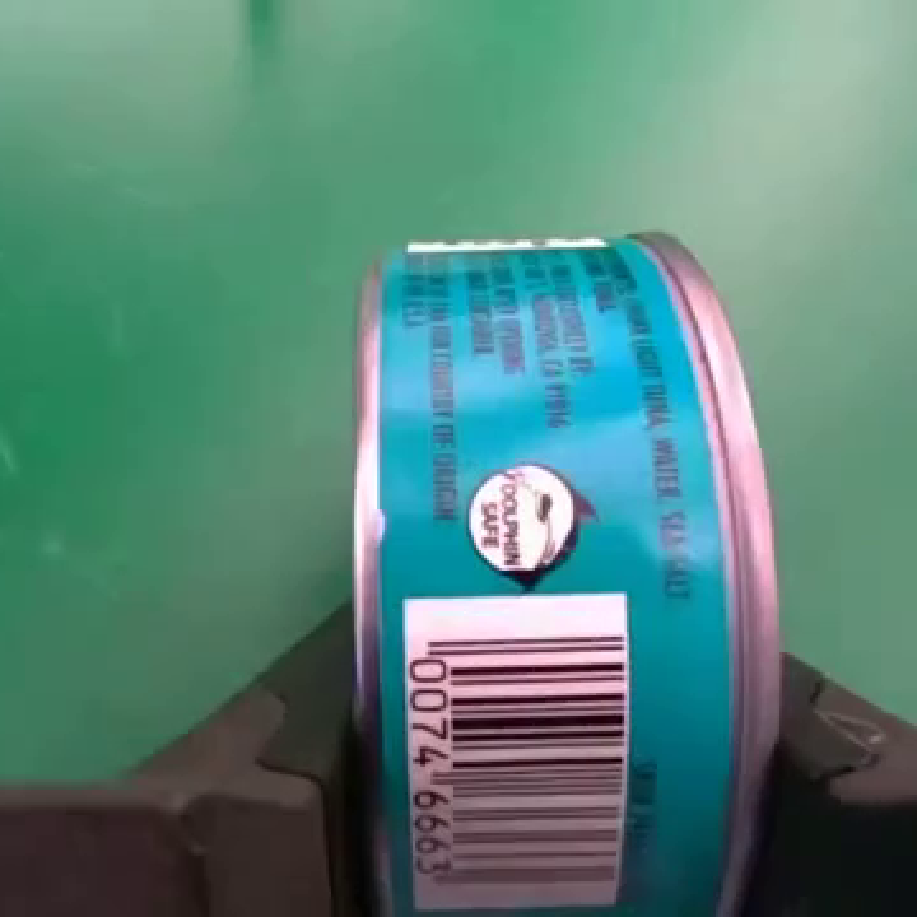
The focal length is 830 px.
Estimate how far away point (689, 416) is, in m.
0.068
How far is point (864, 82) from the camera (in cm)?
19.9
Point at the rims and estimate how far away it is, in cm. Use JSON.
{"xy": [755, 635], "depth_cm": 6.3}
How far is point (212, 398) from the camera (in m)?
0.152
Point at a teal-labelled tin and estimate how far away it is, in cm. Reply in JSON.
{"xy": [548, 587], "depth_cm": 6.3}
